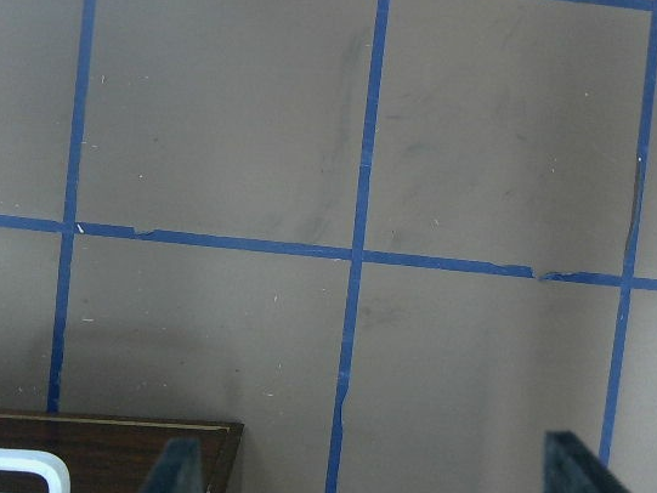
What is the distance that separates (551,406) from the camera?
0.502m

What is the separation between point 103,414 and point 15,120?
0.855ft

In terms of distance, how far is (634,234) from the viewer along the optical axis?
498 millimetres

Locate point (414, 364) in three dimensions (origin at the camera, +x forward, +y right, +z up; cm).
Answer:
(49.6, 7.5, -10.4)

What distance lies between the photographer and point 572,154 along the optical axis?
0.492 m

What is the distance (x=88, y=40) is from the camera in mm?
469

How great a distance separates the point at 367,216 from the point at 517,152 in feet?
0.466

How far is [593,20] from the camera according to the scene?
0.486 m

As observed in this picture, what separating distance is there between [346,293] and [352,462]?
0.149 metres

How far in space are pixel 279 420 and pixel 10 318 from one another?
0.247 m

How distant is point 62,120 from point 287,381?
292mm

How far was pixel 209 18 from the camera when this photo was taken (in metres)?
0.472

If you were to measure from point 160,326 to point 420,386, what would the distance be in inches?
9.12

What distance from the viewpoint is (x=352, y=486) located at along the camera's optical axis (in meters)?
0.498

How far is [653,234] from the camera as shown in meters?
0.499

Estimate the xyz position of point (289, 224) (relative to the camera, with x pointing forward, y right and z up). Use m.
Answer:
(0.485, -0.033, 0.019)

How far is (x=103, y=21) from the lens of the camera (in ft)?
1.536

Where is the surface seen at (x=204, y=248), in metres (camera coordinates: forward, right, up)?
(0.483, -0.106, -0.002)
